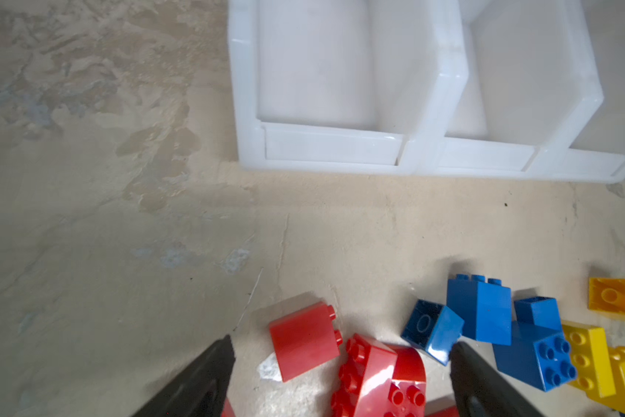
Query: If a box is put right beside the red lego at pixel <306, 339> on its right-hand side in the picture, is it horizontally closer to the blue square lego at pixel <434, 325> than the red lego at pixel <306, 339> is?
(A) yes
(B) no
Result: (A)
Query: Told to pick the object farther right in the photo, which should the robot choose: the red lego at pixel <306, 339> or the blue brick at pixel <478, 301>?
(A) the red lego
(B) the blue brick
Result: (B)
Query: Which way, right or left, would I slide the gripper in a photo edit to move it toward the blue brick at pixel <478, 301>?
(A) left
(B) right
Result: (B)
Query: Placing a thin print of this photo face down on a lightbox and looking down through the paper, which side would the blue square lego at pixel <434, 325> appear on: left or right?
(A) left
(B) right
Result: (A)
